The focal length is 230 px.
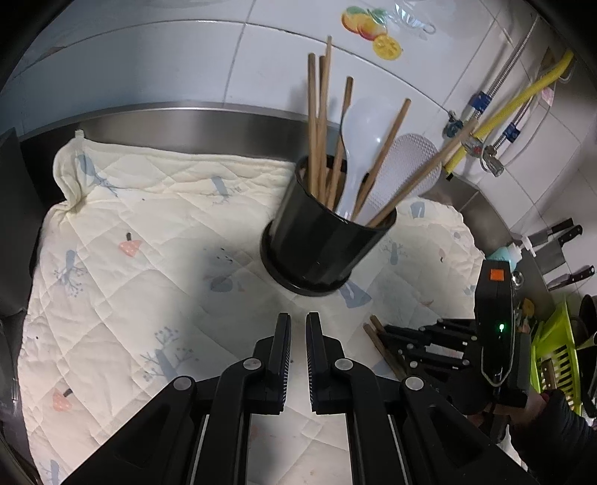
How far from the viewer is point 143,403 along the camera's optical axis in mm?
129

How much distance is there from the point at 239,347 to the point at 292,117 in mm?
264

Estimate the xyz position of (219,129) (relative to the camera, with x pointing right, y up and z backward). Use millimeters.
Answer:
(-93, 152, -226)

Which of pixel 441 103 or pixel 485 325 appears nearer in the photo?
pixel 485 325

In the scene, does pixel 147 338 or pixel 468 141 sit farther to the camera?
pixel 468 141

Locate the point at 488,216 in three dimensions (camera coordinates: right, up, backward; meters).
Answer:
(0.505, 0.115, -0.455)

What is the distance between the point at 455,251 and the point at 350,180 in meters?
0.350

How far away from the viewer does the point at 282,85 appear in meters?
0.221

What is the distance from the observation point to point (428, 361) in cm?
17.4

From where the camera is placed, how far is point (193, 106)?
0.195 meters

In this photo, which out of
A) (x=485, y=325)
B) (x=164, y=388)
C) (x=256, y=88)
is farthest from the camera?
(x=256, y=88)

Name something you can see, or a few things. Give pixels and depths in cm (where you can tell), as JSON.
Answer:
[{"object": "yellow hose", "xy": [522, 100]}, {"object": "steel counter", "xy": [209, 124], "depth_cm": 21.7}, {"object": "white spoon", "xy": [363, 126], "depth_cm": 20.1}, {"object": "fruit sticker", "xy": [373, 29]}, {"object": "green rack", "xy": [556, 358]}, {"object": "quilted cream cloth", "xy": [123, 223], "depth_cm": 21.0}]

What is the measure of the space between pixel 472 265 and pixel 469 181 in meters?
0.231

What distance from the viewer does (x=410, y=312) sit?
0.284m

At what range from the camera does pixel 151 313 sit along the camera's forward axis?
17.6 cm

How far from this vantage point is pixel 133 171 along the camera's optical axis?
0.213 meters

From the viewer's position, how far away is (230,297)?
21.5 centimetres

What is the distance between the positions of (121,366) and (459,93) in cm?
58.4
